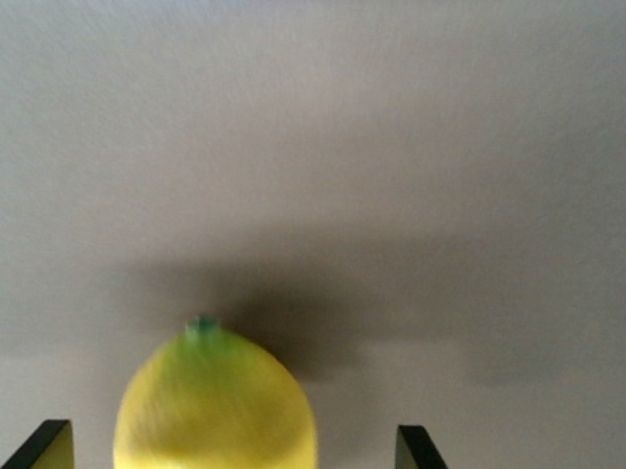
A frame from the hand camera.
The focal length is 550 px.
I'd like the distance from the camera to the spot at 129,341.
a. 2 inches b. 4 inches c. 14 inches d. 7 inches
d
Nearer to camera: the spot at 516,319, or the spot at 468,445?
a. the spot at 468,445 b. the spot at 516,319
b
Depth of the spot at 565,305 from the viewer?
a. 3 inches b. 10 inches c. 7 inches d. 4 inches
c
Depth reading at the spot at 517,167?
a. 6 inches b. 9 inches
a
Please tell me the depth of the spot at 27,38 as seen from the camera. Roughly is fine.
5 inches.
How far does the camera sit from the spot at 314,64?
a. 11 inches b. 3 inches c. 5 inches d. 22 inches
c
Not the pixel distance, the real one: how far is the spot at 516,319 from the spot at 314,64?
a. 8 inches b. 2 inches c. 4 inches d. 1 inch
c
